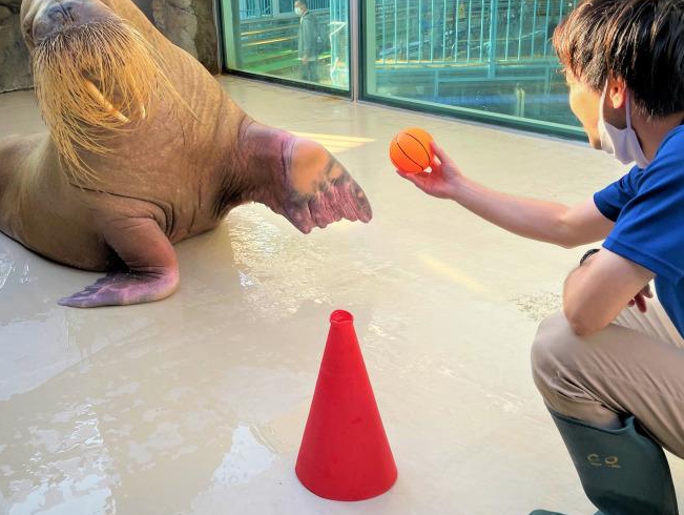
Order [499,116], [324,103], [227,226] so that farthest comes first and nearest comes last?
[324,103] > [499,116] > [227,226]

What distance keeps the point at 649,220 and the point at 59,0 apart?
6.87ft

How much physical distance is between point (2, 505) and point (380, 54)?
5.55 metres

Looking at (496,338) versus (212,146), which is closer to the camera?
(496,338)

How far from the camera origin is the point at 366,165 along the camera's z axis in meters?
4.50

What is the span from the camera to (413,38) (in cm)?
625

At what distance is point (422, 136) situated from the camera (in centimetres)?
185

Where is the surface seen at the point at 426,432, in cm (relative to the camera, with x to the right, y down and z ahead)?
(21, 43, 190)

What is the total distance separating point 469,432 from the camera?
1903 mm

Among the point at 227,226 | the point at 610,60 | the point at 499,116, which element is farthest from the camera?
the point at 499,116

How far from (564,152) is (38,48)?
10.8 ft

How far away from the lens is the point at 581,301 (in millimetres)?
1253

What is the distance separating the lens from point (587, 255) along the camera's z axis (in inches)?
58.0

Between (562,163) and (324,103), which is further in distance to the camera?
(324,103)

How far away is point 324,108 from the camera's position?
258 inches

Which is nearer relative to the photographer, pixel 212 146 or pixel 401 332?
pixel 401 332

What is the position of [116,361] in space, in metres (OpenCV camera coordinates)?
(-0.69, 0.32, 2.30)

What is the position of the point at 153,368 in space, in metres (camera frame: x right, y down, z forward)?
(-0.56, 0.33, 2.26)

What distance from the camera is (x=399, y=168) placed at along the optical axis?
74.0 inches

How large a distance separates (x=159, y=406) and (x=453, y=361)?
852 mm

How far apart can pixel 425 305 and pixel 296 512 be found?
112 centimetres

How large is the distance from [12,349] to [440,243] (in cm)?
171

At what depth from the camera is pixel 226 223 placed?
3565mm
